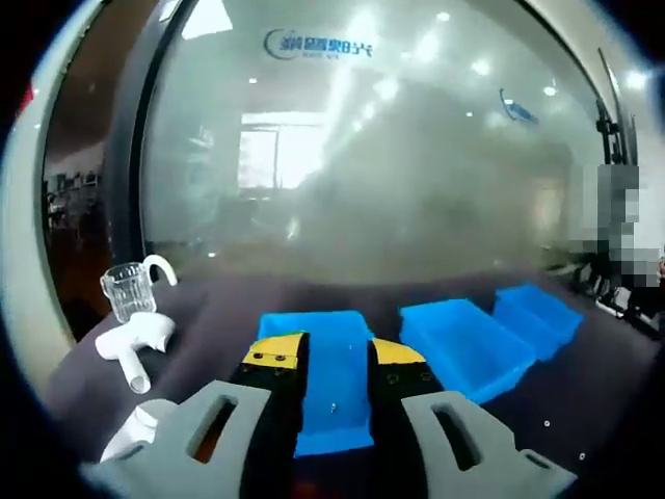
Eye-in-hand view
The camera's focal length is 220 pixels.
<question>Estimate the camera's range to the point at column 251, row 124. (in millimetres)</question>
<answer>367 mm.</answer>
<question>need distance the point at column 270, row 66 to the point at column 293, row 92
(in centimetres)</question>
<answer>8.8 cm.</answer>
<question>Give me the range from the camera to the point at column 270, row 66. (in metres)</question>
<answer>0.336 m.</answer>
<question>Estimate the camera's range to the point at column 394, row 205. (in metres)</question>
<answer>0.451 m.</answer>
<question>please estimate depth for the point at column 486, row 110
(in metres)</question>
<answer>0.422 m.</answer>
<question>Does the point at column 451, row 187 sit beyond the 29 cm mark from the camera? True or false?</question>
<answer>True.</answer>
